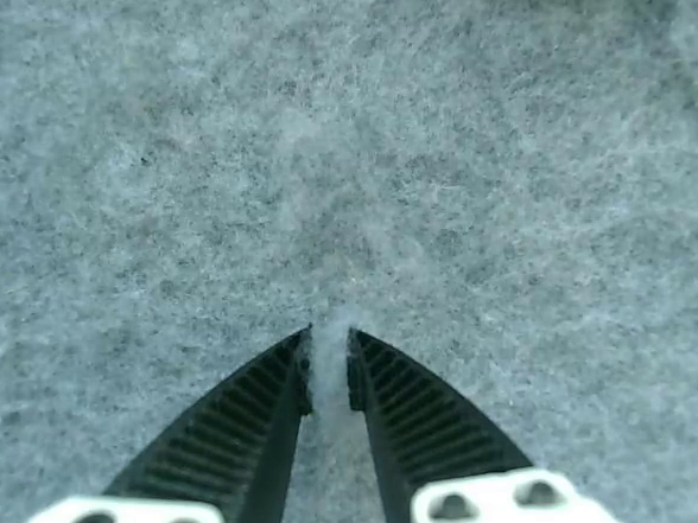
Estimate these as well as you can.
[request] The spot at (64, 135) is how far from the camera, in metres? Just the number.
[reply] 0.146
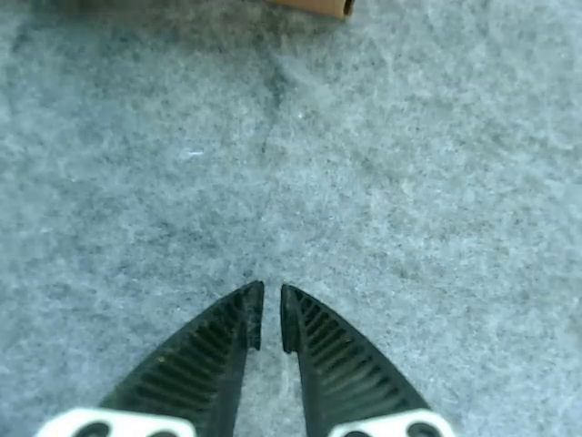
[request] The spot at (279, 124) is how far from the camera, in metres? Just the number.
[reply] 0.141
